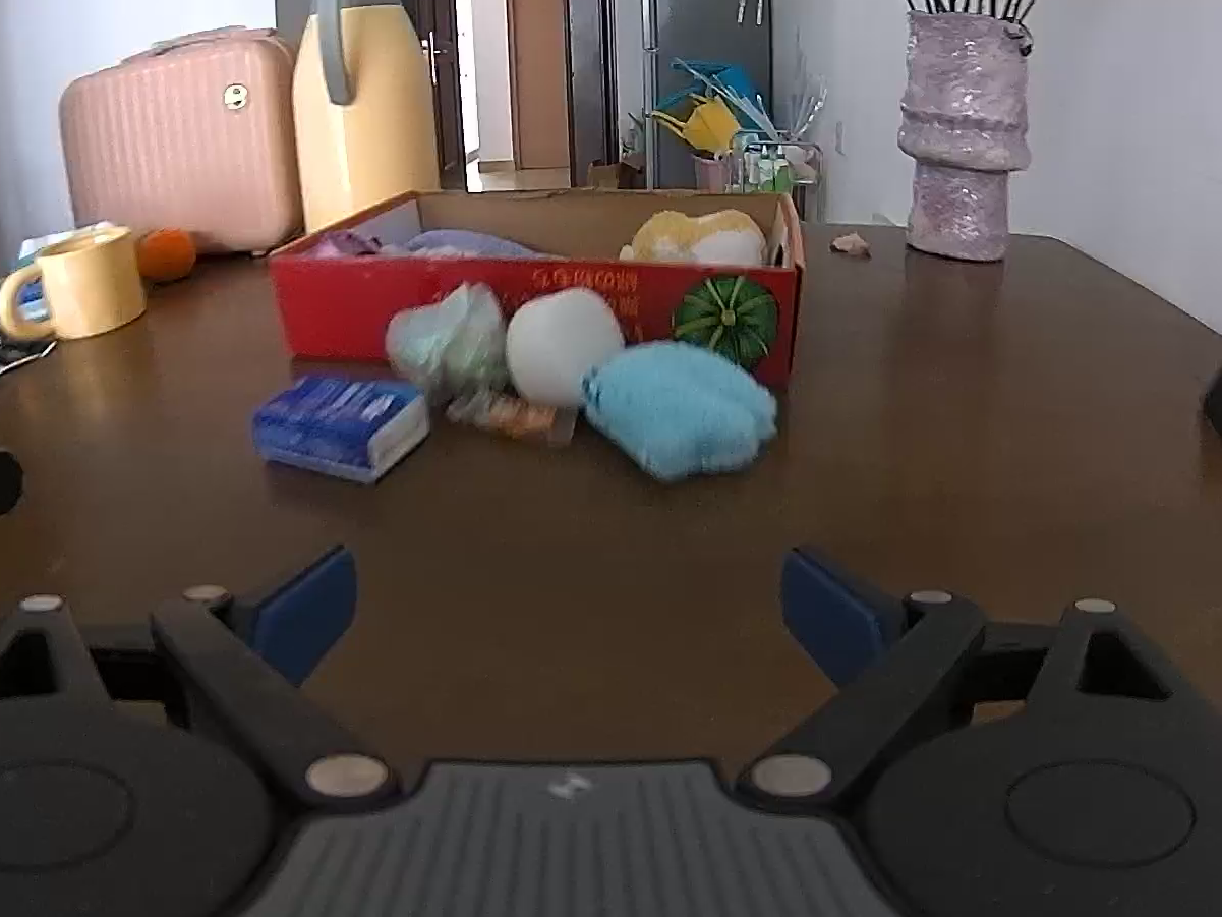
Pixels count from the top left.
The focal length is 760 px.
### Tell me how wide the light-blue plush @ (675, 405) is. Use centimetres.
8.2 cm

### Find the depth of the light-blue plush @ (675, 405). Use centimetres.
33.7 cm

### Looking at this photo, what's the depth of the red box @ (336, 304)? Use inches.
18.1 in

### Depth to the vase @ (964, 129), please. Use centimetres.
61.8 cm

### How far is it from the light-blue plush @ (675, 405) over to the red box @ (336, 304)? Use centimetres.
23.8 cm

